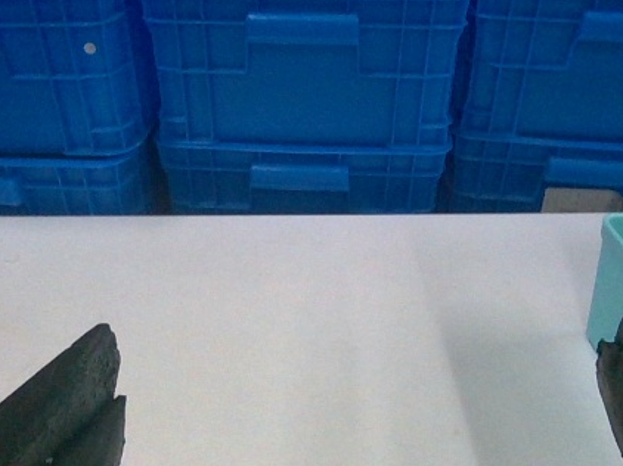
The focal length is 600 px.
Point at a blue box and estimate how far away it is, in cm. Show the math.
Position in the image: (328, 65)
Edges: (153, 37), (456, 40)
Size in pixels = sqrt((456 - 153)^2 + (40 - 37)^2) = 303 px
Physical size ≈ 28.8 cm
Distance from the camera = focal length * physical size / size in pixels = 600 * 28.8 / 303 = 57.0 cm
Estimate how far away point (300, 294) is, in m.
0.498
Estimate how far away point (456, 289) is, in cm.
50.3
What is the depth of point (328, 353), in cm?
43.9
